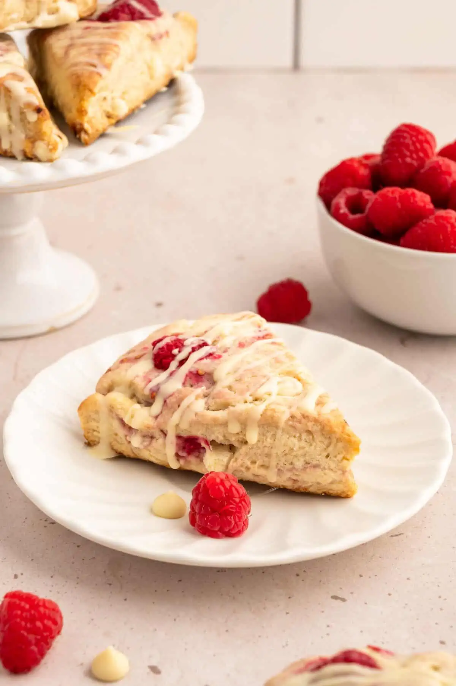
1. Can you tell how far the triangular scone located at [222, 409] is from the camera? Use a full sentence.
The camera depth at the triangular scone located at [222, 409] is 519 millimetres.
